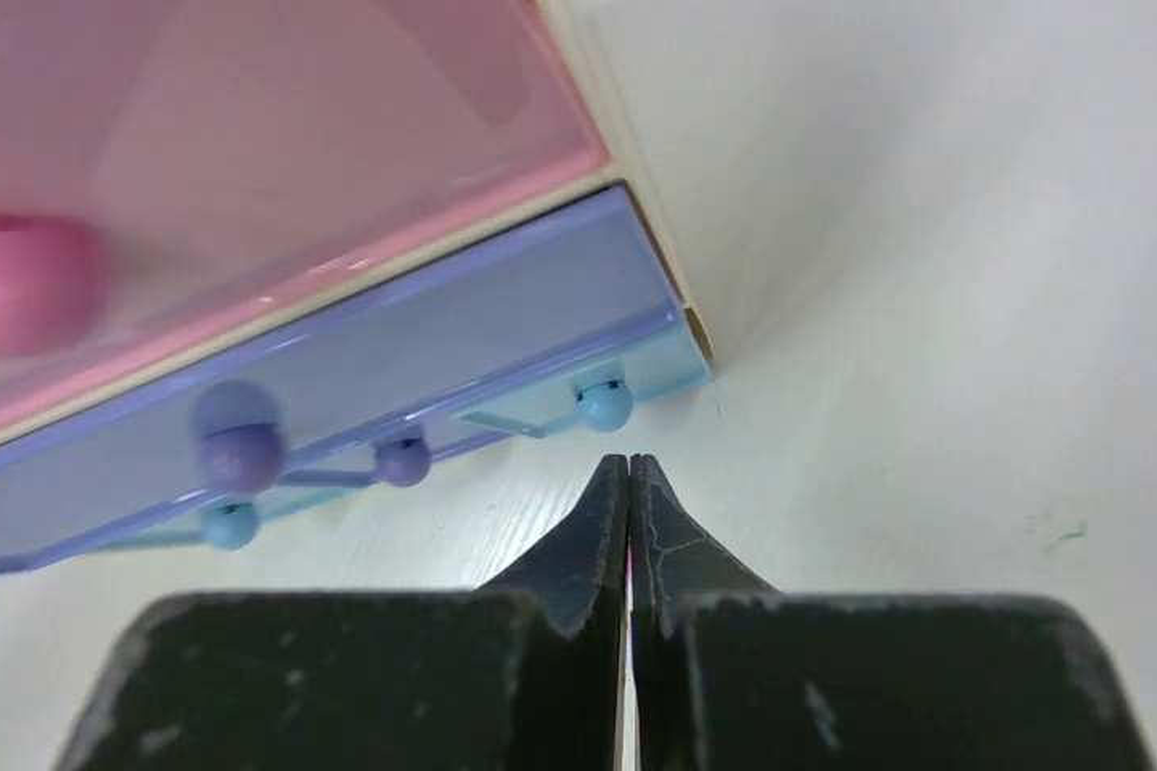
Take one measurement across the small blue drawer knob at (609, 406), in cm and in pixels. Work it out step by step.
Actual size ≈ 1.7 cm
Edge pixels: (579, 416), (631, 399)
Size in pixels = √((631 - 579)² + (416 - 399)²) = 55 px
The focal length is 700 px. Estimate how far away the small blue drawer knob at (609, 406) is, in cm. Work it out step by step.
Distance = focal length × actual size / size in pixels = 700 × 1.7 / 55 = 21.6 cm
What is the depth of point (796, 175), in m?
0.27
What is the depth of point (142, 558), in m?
0.30
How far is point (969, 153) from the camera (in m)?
0.26
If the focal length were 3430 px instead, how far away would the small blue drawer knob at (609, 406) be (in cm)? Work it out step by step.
Distance = focal length × actual size / size in pixels = 3430 × 1.7 / 55 = 106.0 cm
